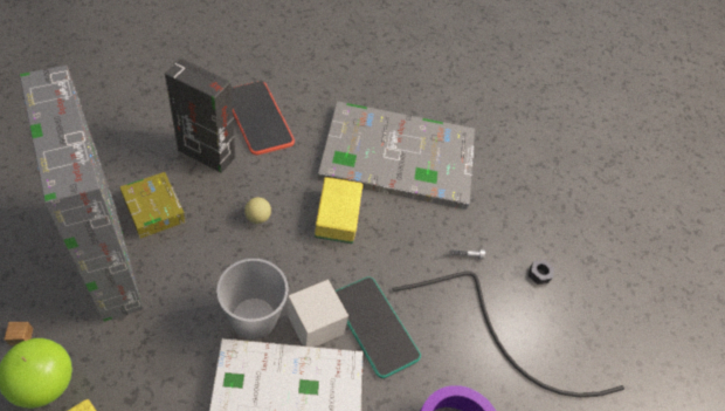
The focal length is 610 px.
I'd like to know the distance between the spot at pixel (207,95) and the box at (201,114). 0.048m
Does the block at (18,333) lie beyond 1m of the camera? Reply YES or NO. NO
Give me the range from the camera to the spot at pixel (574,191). 1.054m
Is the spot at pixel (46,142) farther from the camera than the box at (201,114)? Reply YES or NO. NO
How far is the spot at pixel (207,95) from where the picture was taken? 0.847m
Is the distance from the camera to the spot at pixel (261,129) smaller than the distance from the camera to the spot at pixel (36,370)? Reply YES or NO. NO
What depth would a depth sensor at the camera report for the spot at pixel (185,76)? 0.859m
